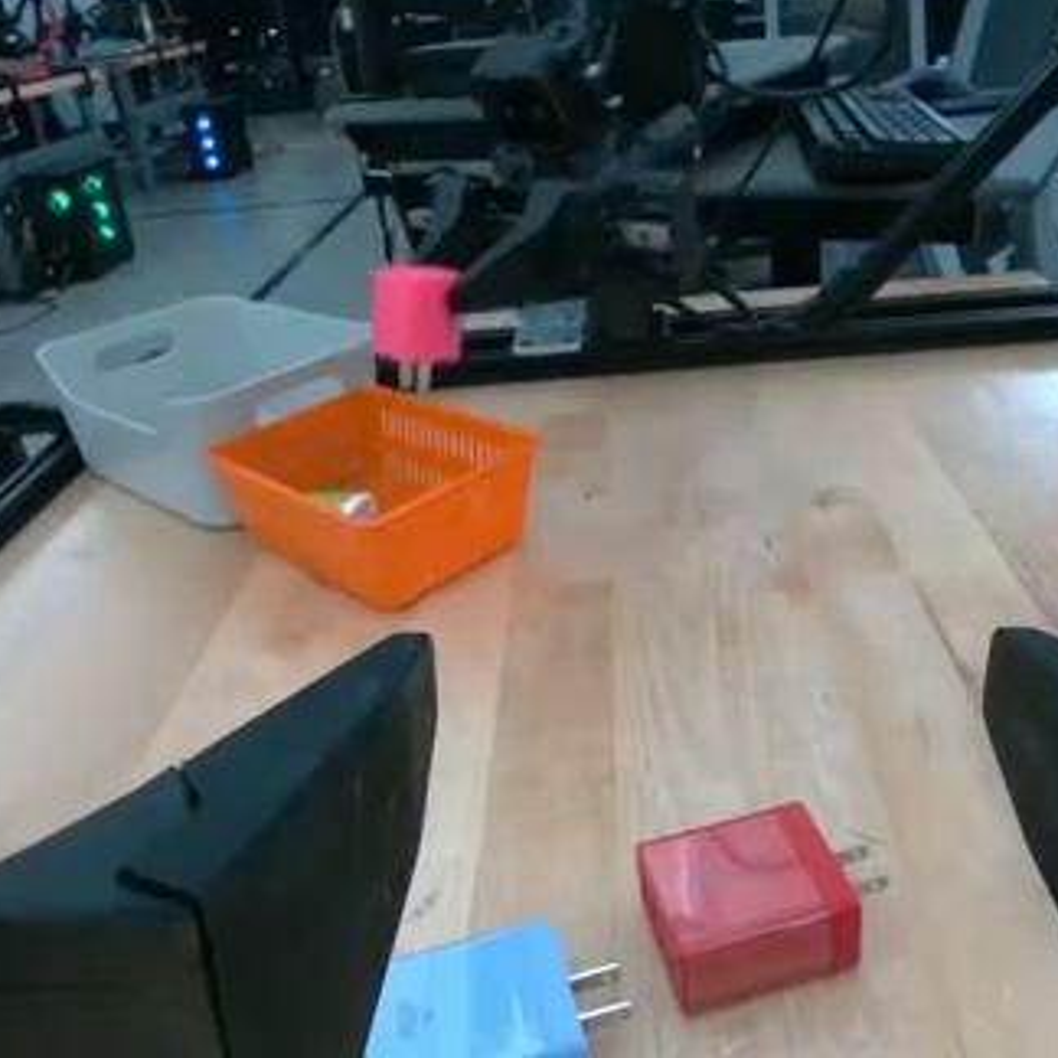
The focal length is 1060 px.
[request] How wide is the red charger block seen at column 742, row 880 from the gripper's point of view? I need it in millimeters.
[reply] about 57mm
